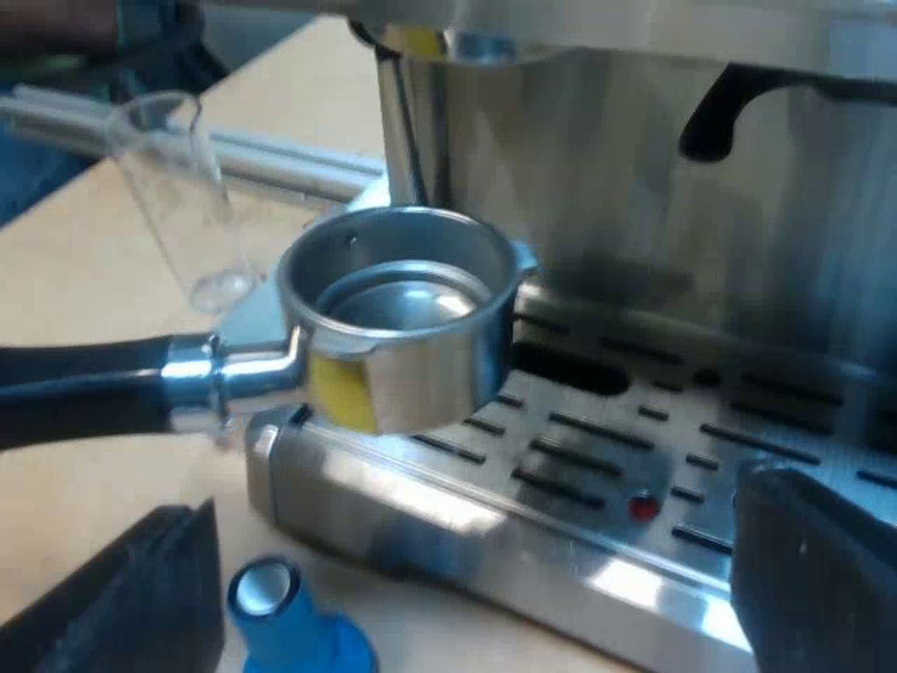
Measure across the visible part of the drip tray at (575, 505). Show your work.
True size ≈ 13.1 cm
Opposite edges: (536, 620), (612, 313)
Size in the image = √((612 - 536)² + (620 - 313)²) = 316 px
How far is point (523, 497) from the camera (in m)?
0.306
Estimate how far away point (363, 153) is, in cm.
59.9
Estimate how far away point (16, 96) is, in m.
0.714
